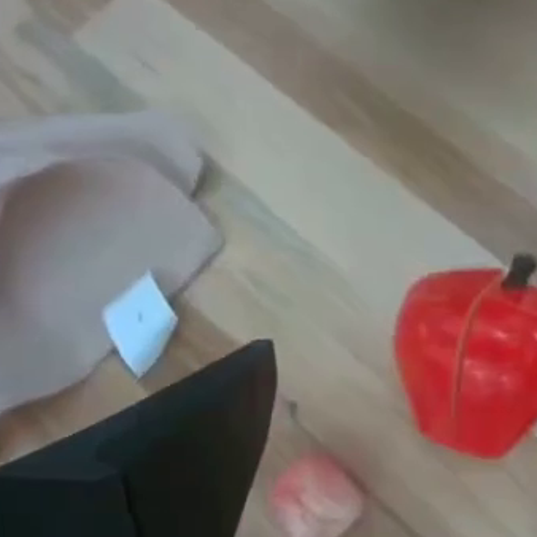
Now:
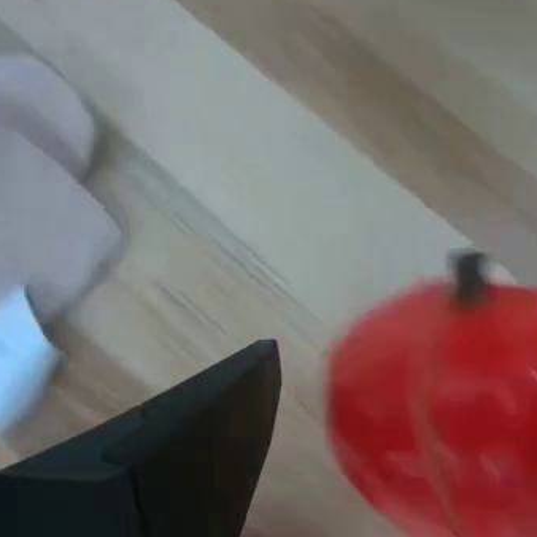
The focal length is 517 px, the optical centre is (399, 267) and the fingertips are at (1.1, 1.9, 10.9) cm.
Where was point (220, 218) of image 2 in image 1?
[291, 225]
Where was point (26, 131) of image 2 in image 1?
[151, 163]
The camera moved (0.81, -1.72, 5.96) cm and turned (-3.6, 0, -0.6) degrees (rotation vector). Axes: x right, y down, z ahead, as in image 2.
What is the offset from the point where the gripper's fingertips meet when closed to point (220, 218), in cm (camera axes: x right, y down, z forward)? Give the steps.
Same point in image 1: (291, 225)
Lens distortion: small
With the camera's turn undone = (291, 225) rotated by (3.6, 0, 0.6) degrees = (291, 191)
Shift in x = 291 − 220 = 71 px
Pixels from centre = 291 − 399 = -108 px
Depth = (focal length × move right − pixels from centre × move ahead) / shift = (517 × 0.81 − (-108) × 5.96) / 71 = (418.77 − (-643.68)) / 71 = 1062.45 / 71 = 15.0 cm
Right of the camera = (x − centre x) × depth / focal length = (220 − 399) × 15.0 / 517 = -5.2 cm
Down from the camera = (y − centre y) × depth / focal length = (218 − 267) × 15.0 / 517 = -1.4 cm
From the fingertips = (right, down, depth) − fingertips = (-5.2, -1.4, 15.0) − (1.1, 1.9, 10.9) = (-6.3, -3.3, 4.1) cm
Between the fingers? no
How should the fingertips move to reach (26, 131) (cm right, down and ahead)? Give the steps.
Same point in image 1: (151, 163)
Lens distortion: small
With the camera's turn undone = (151, 163) rotated by (3.6, 0, 0.6) degrees = (149, 126)
Shift in x = 149 − 26 = 123 px
Pixels from centre = 149 − 399 = -250 px
Depth = (focal length × move right − pixels from centre × move ahead) / shift = (517 × 0.81 − (-250) × 5.96) / 123 = (418.77 − (-1490)) / 123 = 1908.77 / 123 = 15.5 cm
Right of the camera ≈ -11.4 cm
Down from the camera ≈ -4.1 cm
From the fingertips = (right, down, depth) − fingertips = (-11.4, -4.1, 15.5) − (1.1, 1.9, 10.9) = (-12.5, -6.0, 4.6) cm
Between the fingers? no
